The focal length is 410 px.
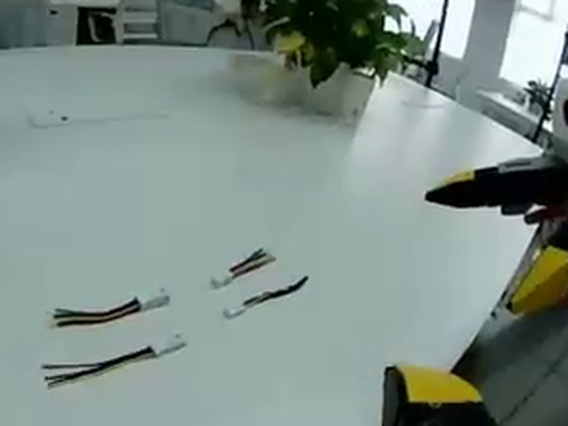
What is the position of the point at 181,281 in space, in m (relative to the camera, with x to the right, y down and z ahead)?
(-0.086, 0.059, 0.336)

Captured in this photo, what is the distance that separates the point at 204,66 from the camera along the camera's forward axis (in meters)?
1.078

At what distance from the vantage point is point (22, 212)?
341mm

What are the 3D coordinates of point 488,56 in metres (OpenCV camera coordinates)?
(2.806, -1.872, 4.535)

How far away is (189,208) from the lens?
43.4 centimetres

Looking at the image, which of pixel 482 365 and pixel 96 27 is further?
pixel 96 27

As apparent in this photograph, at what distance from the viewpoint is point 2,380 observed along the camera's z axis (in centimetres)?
19.8

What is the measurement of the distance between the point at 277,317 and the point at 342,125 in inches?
23.78

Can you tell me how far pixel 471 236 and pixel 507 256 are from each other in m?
0.068

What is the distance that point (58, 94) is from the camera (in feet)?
2.096

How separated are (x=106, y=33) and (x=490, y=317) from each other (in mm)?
3389

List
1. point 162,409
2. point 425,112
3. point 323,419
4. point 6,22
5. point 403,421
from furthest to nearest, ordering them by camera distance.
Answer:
point 425,112 > point 6,22 > point 323,419 > point 162,409 > point 403,421

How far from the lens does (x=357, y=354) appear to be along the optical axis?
322 millimetres

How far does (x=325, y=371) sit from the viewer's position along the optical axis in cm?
29.7

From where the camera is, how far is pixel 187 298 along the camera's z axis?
321 mm

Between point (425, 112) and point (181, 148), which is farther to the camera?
point (425, 112)

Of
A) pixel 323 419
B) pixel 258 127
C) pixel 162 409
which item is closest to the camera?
pixel 162 409

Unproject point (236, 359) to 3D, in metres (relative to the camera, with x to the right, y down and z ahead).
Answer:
(-0.030, 0.108, 0.284)

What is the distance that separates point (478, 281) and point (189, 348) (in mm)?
367

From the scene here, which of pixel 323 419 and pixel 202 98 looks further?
pixel 202 98

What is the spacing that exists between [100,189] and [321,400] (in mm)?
320

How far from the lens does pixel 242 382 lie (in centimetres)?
26.8

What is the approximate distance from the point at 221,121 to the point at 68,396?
1.852 ft
